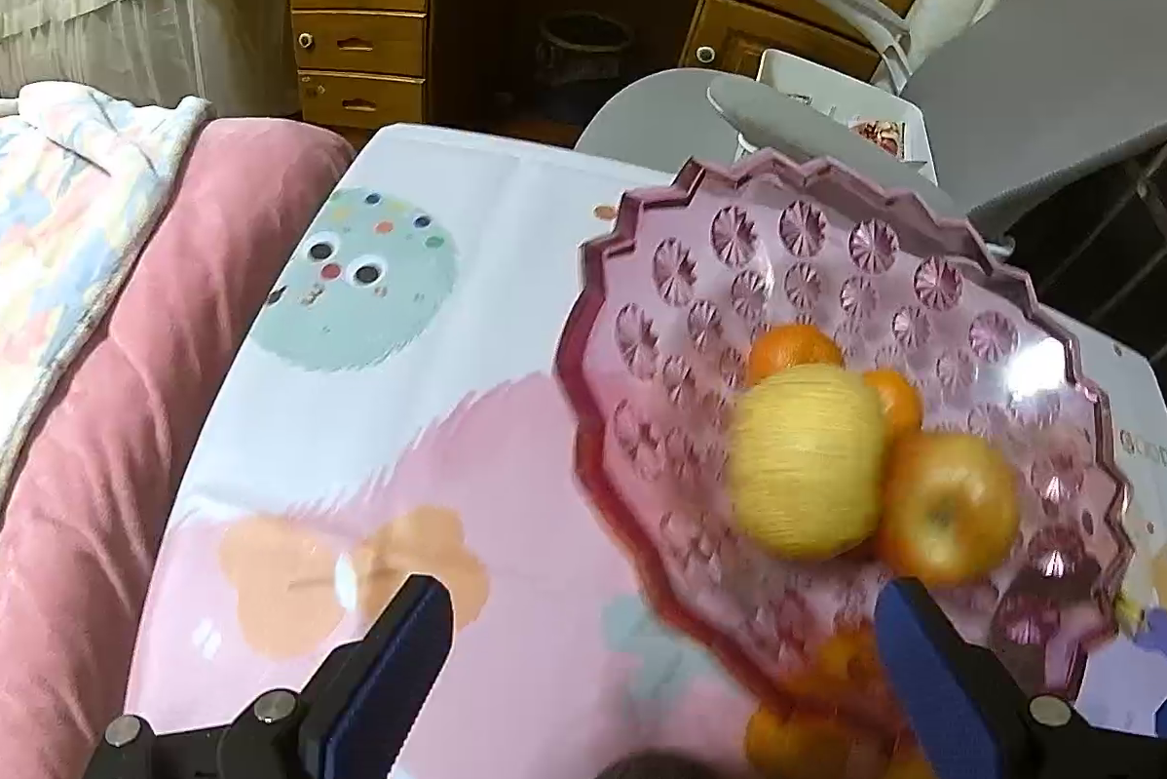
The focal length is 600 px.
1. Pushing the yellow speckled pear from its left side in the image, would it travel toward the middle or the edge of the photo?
The edge.
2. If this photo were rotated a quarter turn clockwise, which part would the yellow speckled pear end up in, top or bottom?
Bottom.
